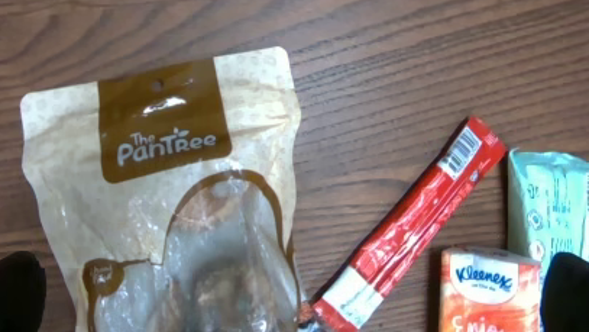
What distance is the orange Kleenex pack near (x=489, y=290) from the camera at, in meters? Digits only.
0.268
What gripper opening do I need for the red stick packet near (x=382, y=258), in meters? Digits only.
0.030
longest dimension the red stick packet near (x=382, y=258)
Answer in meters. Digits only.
0.157
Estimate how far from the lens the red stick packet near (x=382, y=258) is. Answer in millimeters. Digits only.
286
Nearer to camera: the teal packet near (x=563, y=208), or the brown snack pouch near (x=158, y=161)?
brown snack pouch
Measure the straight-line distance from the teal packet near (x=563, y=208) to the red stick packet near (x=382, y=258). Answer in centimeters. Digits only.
12.0
